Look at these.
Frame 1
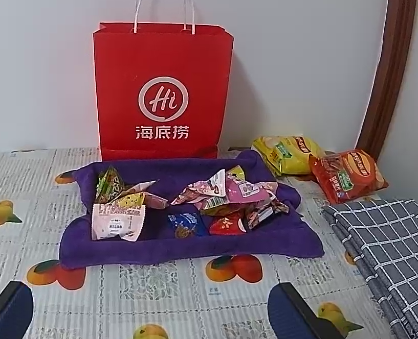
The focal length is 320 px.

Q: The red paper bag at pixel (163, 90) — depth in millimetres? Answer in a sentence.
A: The red paper bag at pixel (163, 90) sits about 515 mm away.
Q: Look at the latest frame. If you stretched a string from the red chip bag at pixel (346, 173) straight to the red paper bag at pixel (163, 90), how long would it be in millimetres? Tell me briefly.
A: About 399 mm, straight-line.
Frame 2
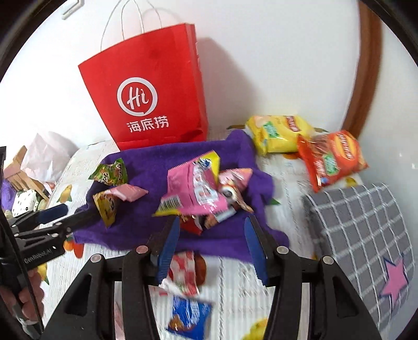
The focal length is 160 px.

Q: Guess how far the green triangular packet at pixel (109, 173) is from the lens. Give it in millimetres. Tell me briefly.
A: Depth: 269 mm.
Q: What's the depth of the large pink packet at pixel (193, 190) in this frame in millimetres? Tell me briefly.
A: 206 mm, roughly.
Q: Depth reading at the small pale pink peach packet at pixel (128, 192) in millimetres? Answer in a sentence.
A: It's 258 mm away.
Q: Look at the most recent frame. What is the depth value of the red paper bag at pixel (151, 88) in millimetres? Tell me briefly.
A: Approximately 237 mm.
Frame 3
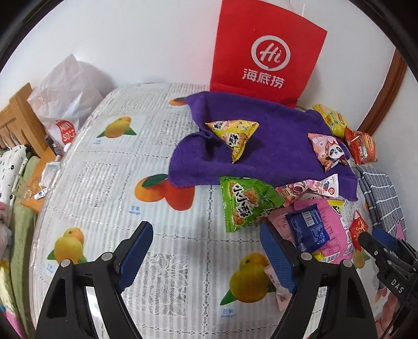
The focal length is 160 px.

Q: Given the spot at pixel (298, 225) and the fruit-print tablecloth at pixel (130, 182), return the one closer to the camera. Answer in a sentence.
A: The nearer one is the spot at pixel (298, 225).
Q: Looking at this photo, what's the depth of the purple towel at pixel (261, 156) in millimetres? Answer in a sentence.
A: The purple towel at pixel (261, 156) sits about 262 mm away.
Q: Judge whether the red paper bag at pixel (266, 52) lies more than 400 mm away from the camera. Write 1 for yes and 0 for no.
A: 0
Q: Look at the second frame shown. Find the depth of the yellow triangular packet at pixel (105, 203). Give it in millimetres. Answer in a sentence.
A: Its depth is about 229 mm.
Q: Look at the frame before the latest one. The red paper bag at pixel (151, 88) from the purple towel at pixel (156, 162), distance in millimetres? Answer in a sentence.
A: I'd say 158 mm.
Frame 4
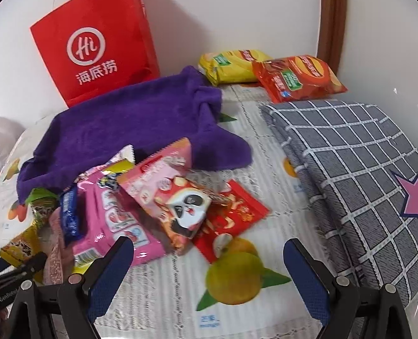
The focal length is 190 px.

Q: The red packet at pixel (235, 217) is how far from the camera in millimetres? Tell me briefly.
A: 175 mm from the camera.
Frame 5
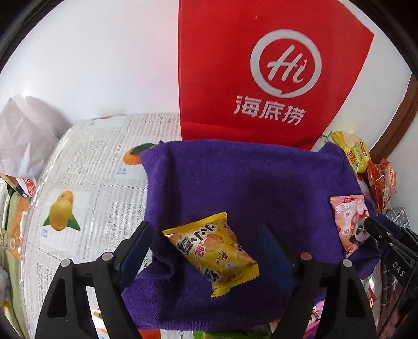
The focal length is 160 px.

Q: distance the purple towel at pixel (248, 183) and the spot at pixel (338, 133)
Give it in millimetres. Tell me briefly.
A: Around 269 mm, point to point.
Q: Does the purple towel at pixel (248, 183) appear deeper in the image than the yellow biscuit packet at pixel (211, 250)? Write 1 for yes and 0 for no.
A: 1
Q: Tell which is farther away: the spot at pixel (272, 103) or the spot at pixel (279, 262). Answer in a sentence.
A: The spot at pixel (272, 103) is the farther one.
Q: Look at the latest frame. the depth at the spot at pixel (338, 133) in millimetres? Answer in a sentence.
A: It's about 259 mm away.
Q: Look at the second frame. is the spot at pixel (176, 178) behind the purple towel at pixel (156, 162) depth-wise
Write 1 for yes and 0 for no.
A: 0
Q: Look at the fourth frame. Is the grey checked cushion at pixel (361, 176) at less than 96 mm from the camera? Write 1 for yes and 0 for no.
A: 0
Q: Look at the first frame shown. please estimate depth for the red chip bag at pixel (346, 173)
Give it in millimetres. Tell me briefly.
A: About 613 mm.
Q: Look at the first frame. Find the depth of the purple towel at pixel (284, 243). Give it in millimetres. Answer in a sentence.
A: The purple towel at pixel (284, 243) sits about 455 mm away.
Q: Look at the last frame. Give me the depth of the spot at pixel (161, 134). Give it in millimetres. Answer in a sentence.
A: That's 261 mm.
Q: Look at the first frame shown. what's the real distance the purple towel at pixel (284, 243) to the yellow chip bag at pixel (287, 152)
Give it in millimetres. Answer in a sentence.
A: I'd say 248 mm.
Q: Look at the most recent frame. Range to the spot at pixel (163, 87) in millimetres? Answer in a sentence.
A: The camera is 253 mm from the spot at pixel (163, 87).
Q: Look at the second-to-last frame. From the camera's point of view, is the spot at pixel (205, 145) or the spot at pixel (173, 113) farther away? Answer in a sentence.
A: The spot at pixel (173, 113) is further.
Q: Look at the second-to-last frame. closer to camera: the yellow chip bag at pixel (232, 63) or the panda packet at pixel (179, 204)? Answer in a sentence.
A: That's the panda packet.
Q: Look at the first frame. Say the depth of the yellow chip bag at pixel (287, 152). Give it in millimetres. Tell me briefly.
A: Maybe 650 mm.
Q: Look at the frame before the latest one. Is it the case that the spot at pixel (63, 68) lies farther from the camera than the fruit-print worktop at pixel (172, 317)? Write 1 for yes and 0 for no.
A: 1
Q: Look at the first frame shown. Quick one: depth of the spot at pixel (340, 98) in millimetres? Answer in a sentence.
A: It's about 758 mm away.
